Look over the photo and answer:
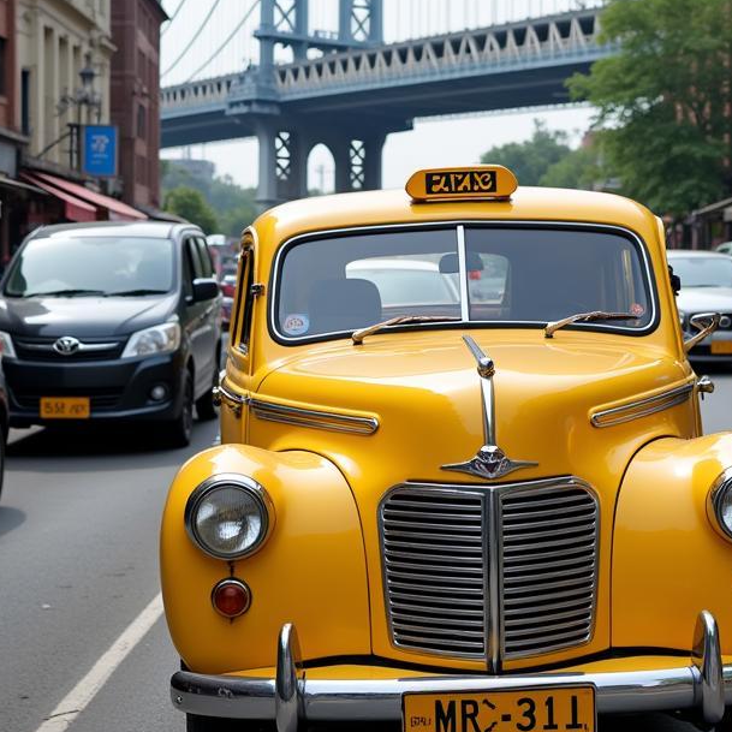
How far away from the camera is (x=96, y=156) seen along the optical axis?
4905 centimetres

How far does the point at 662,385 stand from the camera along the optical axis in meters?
5.01

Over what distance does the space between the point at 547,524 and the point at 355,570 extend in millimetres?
524

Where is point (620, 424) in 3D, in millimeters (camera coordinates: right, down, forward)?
(731, 169, 4669)

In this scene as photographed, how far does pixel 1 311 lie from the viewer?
13.9 m

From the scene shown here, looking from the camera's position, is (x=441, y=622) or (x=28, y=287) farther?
(x=28, y=287)

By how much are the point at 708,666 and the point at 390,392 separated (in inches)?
45.6

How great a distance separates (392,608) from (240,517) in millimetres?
468

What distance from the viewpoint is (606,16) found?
54.7 meters

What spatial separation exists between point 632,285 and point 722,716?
1880mm

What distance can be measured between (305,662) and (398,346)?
1267 mm

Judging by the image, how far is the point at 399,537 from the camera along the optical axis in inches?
172

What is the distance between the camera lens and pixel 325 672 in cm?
425

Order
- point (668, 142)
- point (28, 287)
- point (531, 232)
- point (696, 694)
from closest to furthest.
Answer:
1. point (696, 694)
2. point (531, 232)
3. point (28, 287)
4. point (668, 142)

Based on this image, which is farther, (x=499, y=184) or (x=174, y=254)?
(x=174, y=254)

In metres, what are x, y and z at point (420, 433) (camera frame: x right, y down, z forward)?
(0.15, 0.18, 4.44)

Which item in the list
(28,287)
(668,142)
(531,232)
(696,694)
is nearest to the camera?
(696,694)

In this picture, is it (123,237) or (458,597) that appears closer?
(458,597)

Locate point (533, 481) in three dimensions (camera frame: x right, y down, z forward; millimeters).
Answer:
(444, 306, 4335)

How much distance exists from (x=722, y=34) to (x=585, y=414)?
52.0 metres

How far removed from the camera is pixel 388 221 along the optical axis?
5678mm

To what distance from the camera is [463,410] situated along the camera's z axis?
4.42 metres

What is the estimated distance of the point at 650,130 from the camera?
182 feet
